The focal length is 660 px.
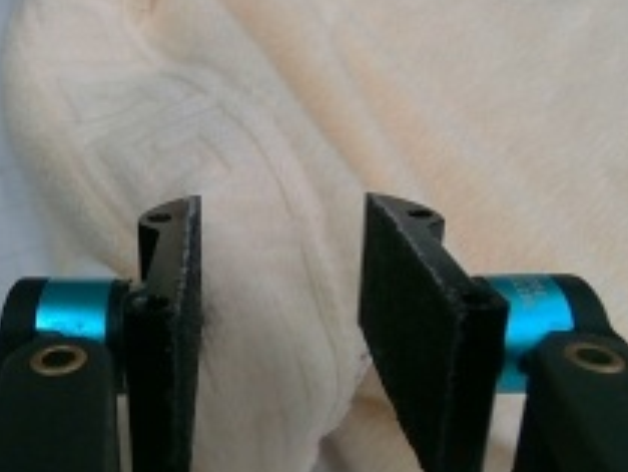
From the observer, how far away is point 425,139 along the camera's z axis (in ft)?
0.762

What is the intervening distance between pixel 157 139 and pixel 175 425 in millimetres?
107

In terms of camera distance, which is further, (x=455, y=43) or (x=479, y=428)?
(x=455, y=43)

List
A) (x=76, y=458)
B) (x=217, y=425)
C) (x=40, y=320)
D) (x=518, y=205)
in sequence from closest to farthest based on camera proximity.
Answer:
(x=76, y=458)
(x=40, y=320)
(x=217, y=425)
(x=518, y=205)

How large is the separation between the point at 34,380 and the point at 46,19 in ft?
0.520

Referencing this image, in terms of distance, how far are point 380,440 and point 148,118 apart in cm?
10.3

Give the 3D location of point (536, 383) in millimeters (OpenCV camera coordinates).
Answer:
(23, 16, 74)

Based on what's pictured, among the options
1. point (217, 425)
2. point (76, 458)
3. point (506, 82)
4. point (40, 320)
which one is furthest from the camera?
point (506, 82)

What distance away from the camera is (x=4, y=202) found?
0.685 feet

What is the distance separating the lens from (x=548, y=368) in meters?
0.072

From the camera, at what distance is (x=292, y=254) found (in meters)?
0.152

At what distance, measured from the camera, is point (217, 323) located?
13.4 cm

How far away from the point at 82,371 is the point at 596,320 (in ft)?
0.196

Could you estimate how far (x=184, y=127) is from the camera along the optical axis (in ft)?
0.555

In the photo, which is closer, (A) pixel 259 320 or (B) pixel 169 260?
(B) pixel 169 260

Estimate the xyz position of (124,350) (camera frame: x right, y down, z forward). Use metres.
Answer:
(-0.022, 0.013, 0.074)

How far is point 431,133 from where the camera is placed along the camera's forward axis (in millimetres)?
234

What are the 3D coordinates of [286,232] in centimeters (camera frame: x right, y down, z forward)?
(-0.7, -0.1, 15.6)

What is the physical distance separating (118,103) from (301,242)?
0.068 m

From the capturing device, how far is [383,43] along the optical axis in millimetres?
264

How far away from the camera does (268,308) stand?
0.137m

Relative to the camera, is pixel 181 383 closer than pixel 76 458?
No

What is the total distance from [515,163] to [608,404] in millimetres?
170
